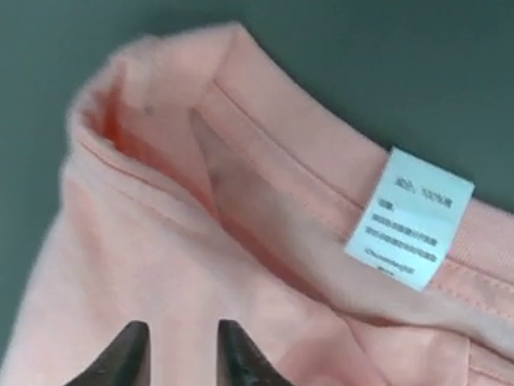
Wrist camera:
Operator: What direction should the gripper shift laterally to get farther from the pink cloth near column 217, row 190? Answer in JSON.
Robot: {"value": "left"}
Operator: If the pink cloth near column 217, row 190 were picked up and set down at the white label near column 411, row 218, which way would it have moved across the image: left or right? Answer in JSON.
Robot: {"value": "right"}
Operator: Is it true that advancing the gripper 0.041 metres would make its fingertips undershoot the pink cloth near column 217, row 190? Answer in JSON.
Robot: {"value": true}
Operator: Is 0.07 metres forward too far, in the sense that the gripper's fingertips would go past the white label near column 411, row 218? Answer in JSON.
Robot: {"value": true}
